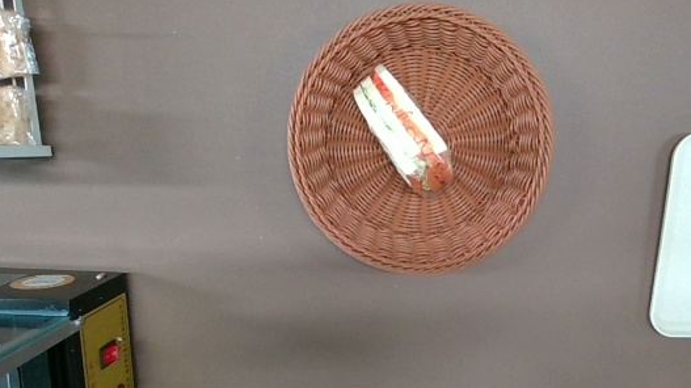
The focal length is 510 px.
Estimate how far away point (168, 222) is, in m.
0.63
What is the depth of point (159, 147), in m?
0.61
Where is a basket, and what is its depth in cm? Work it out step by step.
Location: (321, 194)
Edge pixels: (420, 4), (420, 273)
Apparent span = 273 − 4 = 269 px
True span ≈ 29.2 cm
Distance from the camera = focal length × true span ÷ apparent span = 510 × 29.2 ÷ 269 = 55.4 cm
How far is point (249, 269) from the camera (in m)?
0.65
